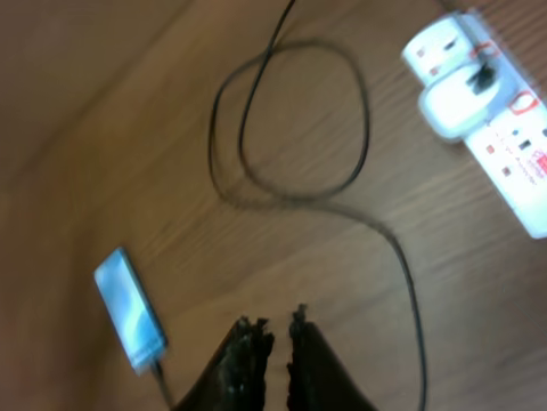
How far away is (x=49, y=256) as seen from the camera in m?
0.635

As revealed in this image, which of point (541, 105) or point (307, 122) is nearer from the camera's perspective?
point (541, 105)

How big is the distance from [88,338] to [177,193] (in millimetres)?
282

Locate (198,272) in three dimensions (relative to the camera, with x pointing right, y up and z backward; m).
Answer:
(-0.096, -0.086, -0.478)

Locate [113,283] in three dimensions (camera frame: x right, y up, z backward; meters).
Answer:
(-0.234, -0.114, -0.545)

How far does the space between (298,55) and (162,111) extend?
21.3 cm

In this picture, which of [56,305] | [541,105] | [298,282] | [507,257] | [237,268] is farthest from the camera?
[56,305]

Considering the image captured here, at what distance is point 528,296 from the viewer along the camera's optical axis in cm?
30.8

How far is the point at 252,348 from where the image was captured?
7.5cm

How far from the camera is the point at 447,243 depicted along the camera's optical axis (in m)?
0.340

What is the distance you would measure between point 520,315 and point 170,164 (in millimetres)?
433

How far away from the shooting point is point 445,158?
1.130 feet

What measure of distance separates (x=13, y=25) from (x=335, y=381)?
557 millimetres

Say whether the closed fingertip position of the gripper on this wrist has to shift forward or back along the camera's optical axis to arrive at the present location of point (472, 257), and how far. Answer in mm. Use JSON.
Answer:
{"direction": "forward", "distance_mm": 235}

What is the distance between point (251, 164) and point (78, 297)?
374mm

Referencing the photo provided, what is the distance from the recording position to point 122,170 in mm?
557

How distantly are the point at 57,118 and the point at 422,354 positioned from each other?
2.035 feet

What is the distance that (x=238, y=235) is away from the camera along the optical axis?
1.482 ft

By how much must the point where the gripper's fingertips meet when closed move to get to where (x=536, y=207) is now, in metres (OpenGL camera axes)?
(0.208, 0.033, -0.194)

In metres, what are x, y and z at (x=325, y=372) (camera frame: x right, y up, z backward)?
(0.009, -0.030, -0.065)

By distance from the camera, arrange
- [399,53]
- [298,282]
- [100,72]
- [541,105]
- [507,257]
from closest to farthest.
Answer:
[541,105]
[507,257]
[399,53]
[298,282]
[100,72]

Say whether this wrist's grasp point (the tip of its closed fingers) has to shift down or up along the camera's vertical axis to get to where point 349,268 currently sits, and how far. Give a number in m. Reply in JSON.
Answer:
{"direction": "down", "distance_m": 0.031}

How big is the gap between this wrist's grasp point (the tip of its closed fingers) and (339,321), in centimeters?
31.1

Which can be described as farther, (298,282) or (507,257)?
(298,282)

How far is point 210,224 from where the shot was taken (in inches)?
18.61

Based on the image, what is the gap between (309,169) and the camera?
1.348ft

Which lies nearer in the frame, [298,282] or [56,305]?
[298,282]
